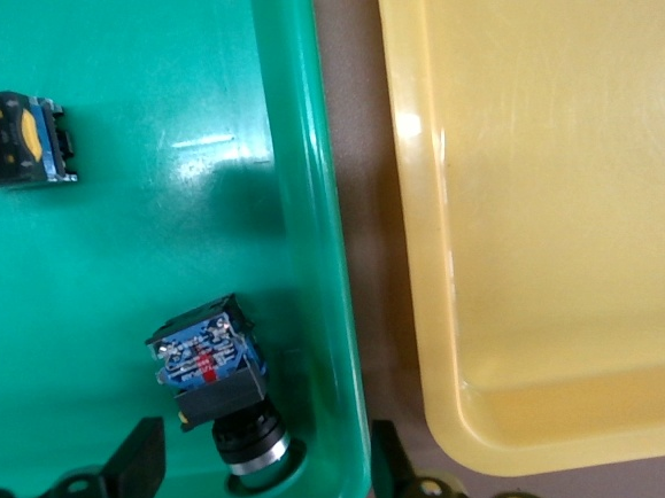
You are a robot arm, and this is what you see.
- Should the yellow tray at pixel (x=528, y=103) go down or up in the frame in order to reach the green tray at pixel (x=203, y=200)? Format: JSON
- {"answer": "down"}
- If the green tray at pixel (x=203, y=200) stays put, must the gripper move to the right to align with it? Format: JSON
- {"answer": false}
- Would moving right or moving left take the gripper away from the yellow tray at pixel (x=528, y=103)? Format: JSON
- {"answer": "left"}
